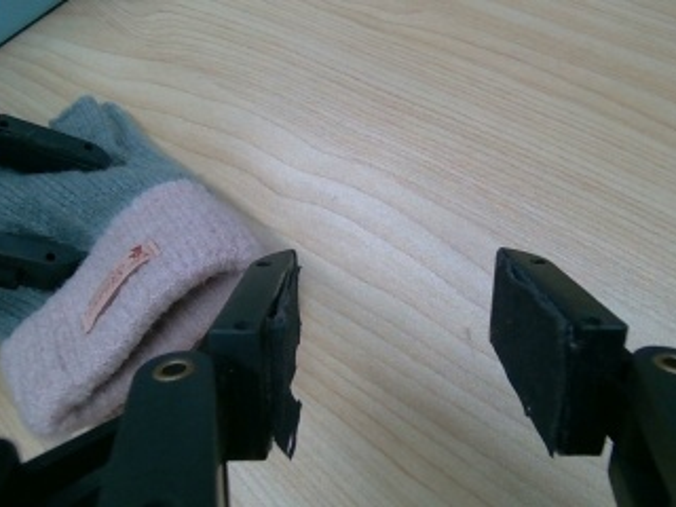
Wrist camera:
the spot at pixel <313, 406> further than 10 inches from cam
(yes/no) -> No.
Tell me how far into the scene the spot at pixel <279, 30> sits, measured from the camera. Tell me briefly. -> Maybe 10 inches.
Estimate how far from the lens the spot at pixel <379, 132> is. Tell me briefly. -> Estimated at 8 inches.
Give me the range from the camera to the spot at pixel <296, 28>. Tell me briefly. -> Roughly 10 inches.
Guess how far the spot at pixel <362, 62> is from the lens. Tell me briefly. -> The depth is 9 inches.
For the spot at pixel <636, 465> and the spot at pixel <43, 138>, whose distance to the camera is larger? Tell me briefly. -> The spot at pixel <43, 138> is further.
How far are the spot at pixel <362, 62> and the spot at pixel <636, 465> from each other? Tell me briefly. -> Roughly 8 inches in a straight line.
